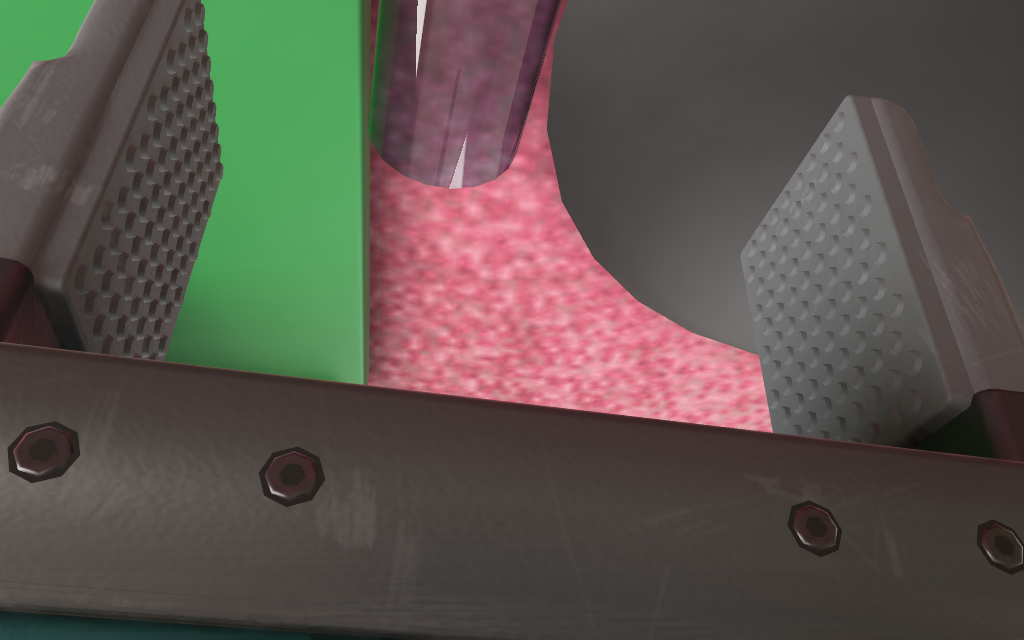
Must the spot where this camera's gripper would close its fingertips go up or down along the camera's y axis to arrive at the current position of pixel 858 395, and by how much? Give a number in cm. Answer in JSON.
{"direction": "down", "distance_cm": 3.9}

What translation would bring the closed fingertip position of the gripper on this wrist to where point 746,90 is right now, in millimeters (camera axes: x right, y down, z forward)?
(57, -28, 73)

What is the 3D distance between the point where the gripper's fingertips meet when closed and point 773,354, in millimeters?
54

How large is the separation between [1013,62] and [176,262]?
18.0 cm

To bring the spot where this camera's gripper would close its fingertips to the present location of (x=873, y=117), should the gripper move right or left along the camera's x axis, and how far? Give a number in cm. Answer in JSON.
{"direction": "right", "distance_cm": 5.1}

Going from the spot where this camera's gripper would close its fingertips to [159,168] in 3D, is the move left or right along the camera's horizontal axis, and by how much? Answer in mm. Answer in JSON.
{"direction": "left", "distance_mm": 44}

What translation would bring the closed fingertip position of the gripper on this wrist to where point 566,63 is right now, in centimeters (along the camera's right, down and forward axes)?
(1.4, -4.0, 9.1)

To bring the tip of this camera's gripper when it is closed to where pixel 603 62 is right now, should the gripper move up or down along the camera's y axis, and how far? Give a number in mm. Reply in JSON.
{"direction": "up", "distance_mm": 37}

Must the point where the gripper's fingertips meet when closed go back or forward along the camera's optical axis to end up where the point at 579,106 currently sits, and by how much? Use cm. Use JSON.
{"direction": "forward", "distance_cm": 9.8}

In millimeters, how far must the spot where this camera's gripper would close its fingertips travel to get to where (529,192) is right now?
162

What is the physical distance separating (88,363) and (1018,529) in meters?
0.081

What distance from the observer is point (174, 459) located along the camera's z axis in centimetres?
6.2

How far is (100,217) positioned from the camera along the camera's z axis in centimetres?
8.3

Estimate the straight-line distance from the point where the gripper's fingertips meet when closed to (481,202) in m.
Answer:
0.167

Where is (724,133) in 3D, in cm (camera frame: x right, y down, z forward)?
(5.5, -4.8, 21.3)

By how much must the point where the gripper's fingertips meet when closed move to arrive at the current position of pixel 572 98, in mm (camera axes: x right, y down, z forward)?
(16, -32, 98)

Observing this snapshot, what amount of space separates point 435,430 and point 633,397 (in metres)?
0.346

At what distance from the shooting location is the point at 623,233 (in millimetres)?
256

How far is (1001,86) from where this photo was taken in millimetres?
187

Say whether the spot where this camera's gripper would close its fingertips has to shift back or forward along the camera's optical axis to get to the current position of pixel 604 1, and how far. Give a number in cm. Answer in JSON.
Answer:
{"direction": "forward", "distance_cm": 7.2}
